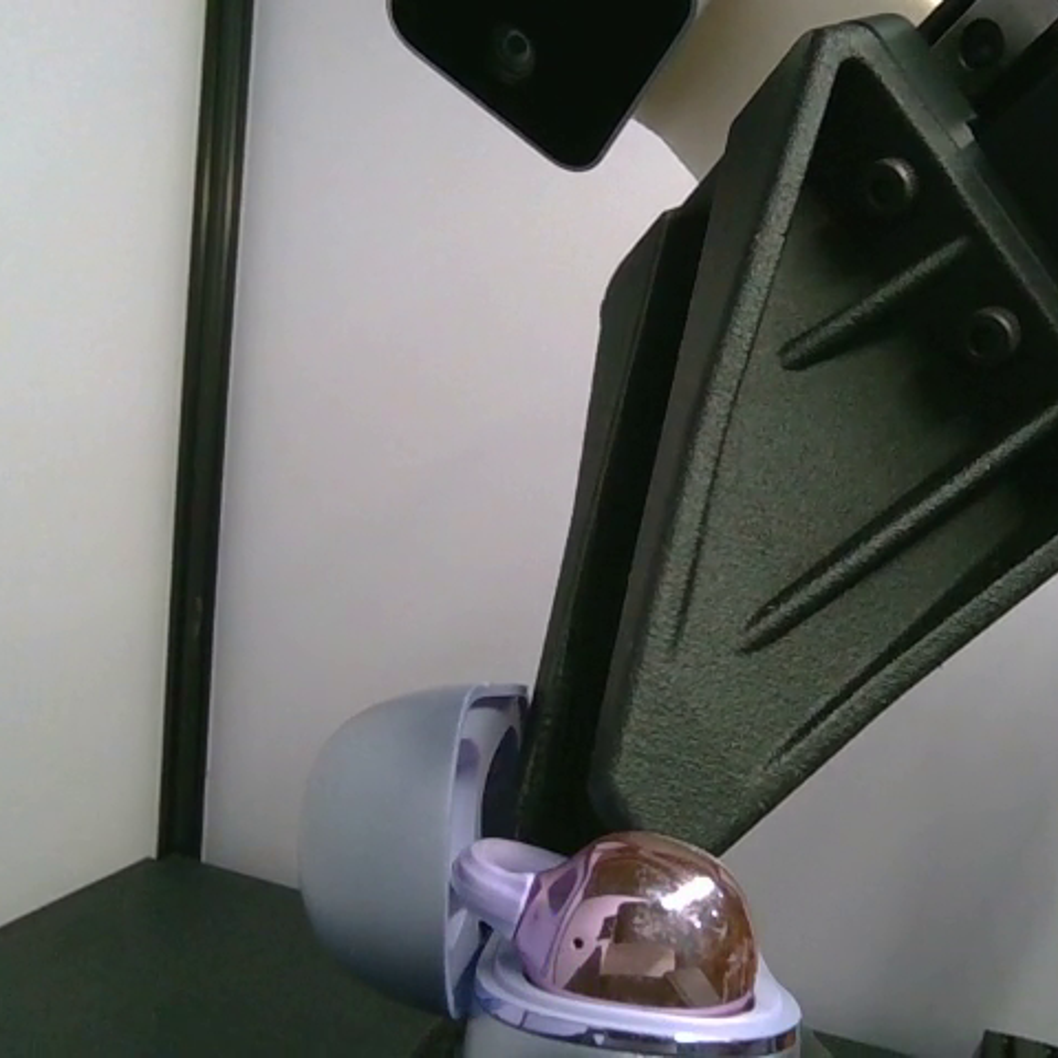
how far between the shiny purple-chrome earbud at 627,924 and the lavender charging case at 413,781
(Unit: inches)
Answer:
Approx. 1.0 in.
What would you say the width of the shiny purple-chrome earbud at 627,924 is, in inches?
Answer:
Approx. 0.4 in.
